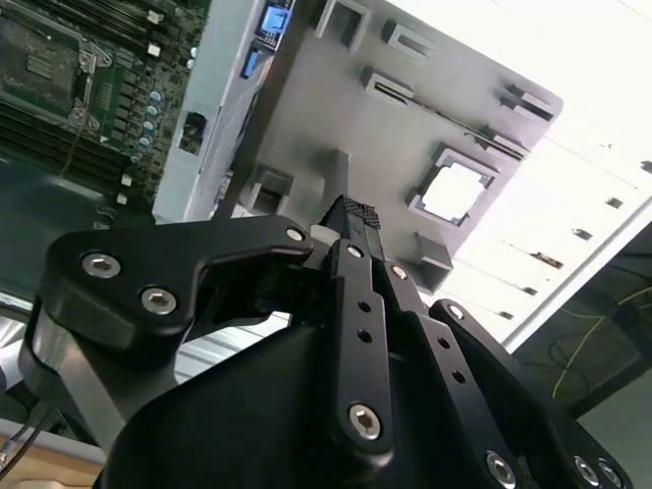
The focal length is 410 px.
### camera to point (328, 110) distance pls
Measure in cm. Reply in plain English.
Along the camera's viewing axis, point (328, 110) is 33.8 cm out.

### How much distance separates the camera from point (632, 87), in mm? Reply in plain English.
The camera is separated from point (632, 87) by 325 mm.

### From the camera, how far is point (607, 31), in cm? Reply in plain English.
The distance from the camera to point (607, 31) is 30.6 cm.

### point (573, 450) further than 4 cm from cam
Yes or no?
Yes

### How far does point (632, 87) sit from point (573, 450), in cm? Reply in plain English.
Going straight from point (573, 450) to point (632, 87) covers 35.5 cm.

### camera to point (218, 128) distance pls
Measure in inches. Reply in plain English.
The distance between the lens and point (218, 128) is 7.7 in.

